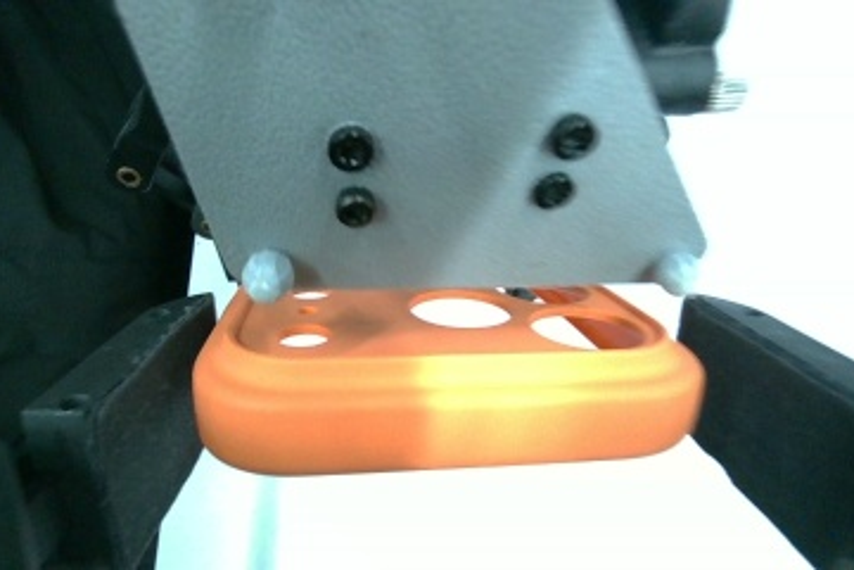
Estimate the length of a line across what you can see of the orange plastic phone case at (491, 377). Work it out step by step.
Physical span ≈ 6.9 cm
Edge pixels: (195, 385), (700, 372)
Apparent span = √((700 - 195)² + (385 - 372)²) = 505 px
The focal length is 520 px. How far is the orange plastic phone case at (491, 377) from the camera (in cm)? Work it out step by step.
Distance = focal length × physical span / apparent span = 520 × 6.9 / 505 = 7.1 cm
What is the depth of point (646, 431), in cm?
6.7
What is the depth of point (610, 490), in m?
0.26
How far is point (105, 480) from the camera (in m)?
0.07
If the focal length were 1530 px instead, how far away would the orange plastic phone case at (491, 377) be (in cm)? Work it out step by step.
Distance = focal length × physical span / apparent span = 1530 × 6.9 / 505 = 20.9 cm
